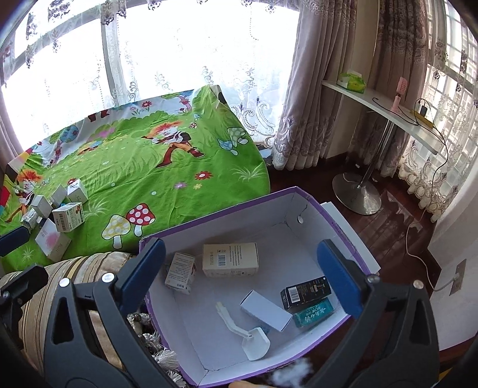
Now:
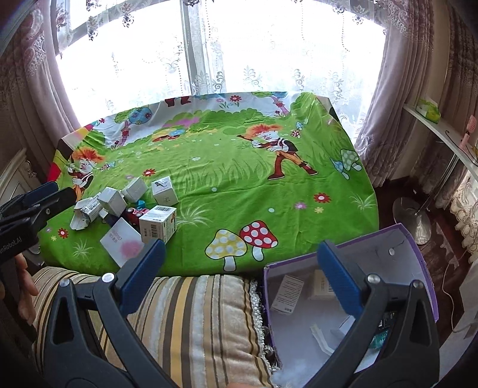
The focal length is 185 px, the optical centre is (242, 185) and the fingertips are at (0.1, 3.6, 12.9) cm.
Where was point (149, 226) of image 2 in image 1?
[58, 216]
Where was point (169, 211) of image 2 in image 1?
[75, 204]
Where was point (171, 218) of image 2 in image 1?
[76, 210]
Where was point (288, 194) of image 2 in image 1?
[171, 177]
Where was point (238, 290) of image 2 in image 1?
[119, 261]
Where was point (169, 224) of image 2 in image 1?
[74, 214]
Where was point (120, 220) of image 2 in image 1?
[47, 220]
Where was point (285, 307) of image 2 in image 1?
[177, 283]
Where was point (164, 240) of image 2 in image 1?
[69, 226]
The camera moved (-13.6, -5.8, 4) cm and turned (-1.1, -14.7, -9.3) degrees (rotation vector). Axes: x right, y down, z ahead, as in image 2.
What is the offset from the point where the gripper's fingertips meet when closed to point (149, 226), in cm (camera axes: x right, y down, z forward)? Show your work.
Same point in image 1: (58, 216)
Lens distortion: too large to triangulate
Depth by eye ≈ 23.5 cm
Right of the camera ≈ -13.2 cm
Down from the camera ≈ 5.9 cm
Offset = (right, down, depth) - fingertips = (-13.2, 5.9, 23.5) - (0.1, 3.6, 12.9) = (-13.3, 2.3, 10.6) cm
Would closing now pinch that exact spot? no
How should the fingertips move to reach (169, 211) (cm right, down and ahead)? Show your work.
Same point in image 1: (75, 204)
Lens distortion: too large to triangulate
Depth by eye ≈ 28.0 cm
Right of the camera ≈ -11.7 cm
Down from the camera ≈ 4.3 cm
Offset = (right, down, depth) - fingertips = (-11.7, 4.3, 28.0) - (0.1, 3.6, 12.9) = (-11.8, 0.7, 15.1) cm
Would closing now pinch that exact spot? no
